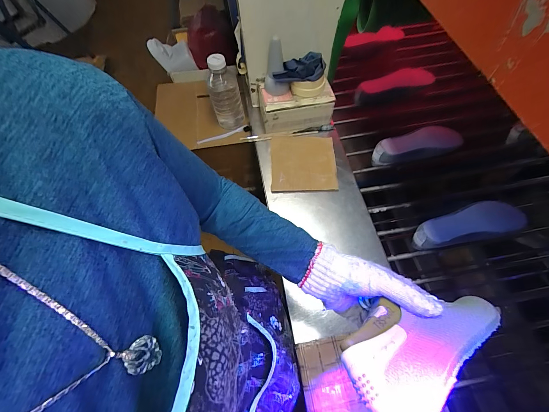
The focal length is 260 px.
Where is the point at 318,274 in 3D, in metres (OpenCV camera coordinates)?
(0.051, 0.080, 0.306)

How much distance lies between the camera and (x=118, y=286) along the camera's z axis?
15.6 centimetres

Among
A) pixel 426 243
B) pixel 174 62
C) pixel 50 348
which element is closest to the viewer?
pixel 50 348

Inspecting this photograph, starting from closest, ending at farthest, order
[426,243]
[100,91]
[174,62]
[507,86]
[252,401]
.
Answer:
[100,91] < [507,86] < [252,401] < [426,243] < [174,62]

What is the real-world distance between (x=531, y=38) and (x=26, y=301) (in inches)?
17.13

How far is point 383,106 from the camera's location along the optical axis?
935 mm

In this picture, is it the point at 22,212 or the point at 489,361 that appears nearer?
the point at 22,212

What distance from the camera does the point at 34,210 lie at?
12.5 centimetres

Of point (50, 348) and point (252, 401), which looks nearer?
point (50, 348)

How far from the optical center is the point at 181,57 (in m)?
0.983

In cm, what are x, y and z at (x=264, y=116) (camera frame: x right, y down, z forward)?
(-2.6, -24.3, 71.2)

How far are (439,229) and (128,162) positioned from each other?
67.2cm

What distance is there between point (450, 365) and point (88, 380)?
9.93 inches

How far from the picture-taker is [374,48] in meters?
1.037

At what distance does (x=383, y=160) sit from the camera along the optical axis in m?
0.741

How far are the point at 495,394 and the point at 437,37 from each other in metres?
1.195

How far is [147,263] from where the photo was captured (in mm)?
176

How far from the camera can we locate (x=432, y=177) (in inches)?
32.18

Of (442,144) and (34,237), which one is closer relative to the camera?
(34,237)

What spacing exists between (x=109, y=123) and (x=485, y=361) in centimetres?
106.3

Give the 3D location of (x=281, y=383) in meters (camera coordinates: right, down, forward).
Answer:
(0.010, 0.242, 0.359)

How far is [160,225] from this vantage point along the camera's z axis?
0.620ft

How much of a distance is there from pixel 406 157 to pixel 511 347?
24.92 inches
